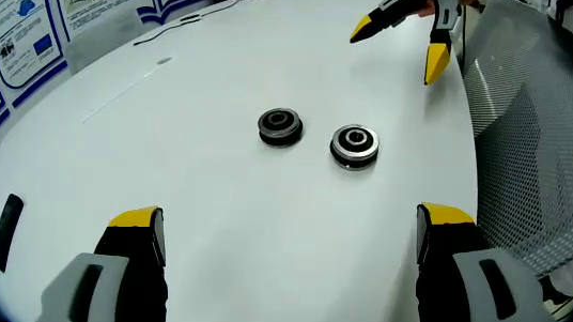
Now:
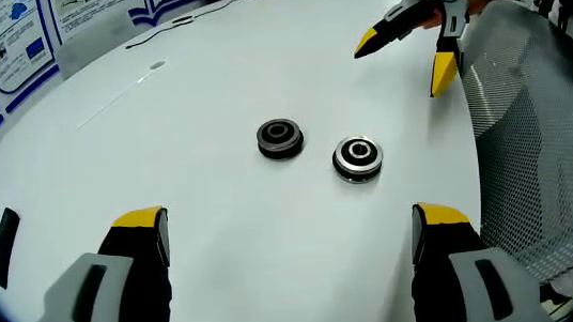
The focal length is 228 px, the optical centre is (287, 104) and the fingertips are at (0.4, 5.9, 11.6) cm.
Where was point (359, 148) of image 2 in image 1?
[355, 136]
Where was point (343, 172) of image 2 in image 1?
[341, 159]
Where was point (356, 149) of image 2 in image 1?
[353, 136]
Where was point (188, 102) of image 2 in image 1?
[193, 95]
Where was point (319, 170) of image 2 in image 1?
[317, 157]
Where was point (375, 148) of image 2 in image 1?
[371, 135]
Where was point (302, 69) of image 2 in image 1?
[303, 63]
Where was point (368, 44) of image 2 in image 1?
[362, 30]
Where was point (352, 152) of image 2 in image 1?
[348, 139]
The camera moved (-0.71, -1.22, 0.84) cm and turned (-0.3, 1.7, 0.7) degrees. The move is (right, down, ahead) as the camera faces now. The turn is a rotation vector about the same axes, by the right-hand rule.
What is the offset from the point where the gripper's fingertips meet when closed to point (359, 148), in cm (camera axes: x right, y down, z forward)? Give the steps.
Match in image 1: (355, 136)
Lens distortion: too large to triangulate
Estimated depth: about 18.5 cm
Right of the camera: about 6.1 cm
Down from the camera: about 3.8 cm
From the fingertips = (right, down, depth) - fingertips = (6.1, 3.8, 18.5) - (0.4, 5.9, 11.6) = (5.7, -2.1, 6.9) cm
Between the fingers? no
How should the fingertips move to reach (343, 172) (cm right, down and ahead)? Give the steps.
Match in image 1: (341, 159)
Lens distortion: too large to triangulate
Estimated depth: about 17.7 cm
Right of the camera: about 4.7 cm
Down from the camera: about 5.6 cm
From the fingertips = (right, down, depth) - fingertips = (4.7, 5.6, 17.7) - (0.4, 5.9, 11.6) = (4.3, -0.3, 6.1) cm
Between the fingers? no
